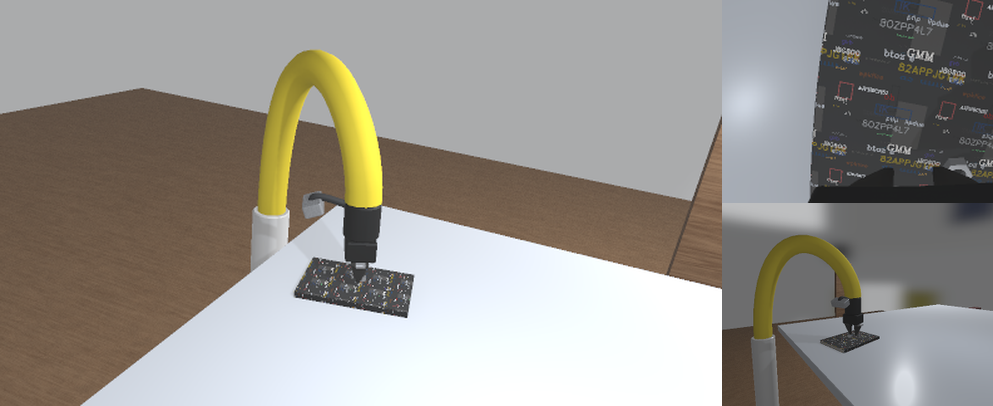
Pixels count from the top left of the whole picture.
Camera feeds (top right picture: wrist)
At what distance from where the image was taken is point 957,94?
0.155 metres

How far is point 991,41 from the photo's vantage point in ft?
0.466

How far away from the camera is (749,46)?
17.7 cm

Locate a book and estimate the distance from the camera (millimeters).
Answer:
[941, 71], 152 millimeters

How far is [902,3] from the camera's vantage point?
0.469 feet

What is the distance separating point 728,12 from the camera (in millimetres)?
171

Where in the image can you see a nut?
[958, 165]

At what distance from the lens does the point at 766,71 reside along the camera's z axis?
181mm

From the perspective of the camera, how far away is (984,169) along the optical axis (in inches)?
6.68
